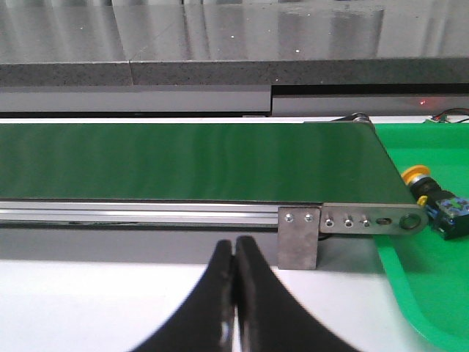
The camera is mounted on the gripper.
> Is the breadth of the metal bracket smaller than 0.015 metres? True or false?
False.
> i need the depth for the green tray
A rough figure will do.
~0.29 metres.
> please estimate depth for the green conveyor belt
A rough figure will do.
~0.35 metres.
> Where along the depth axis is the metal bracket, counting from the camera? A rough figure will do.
~0.30 metres.
